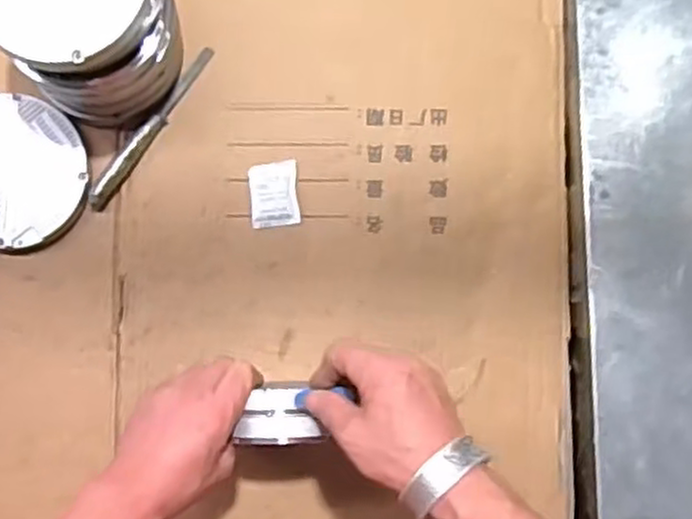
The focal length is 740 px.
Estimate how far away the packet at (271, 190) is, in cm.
67.4
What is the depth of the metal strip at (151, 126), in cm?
67.8
